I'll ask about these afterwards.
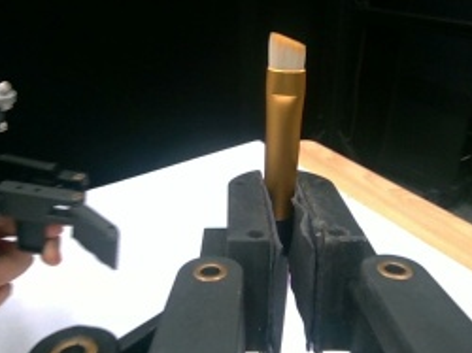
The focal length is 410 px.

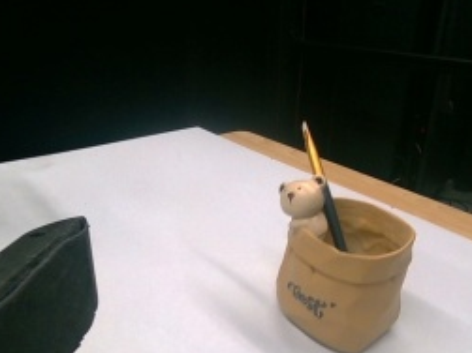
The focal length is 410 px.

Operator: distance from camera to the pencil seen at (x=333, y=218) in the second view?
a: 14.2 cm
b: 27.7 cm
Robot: b: 27.7 cm
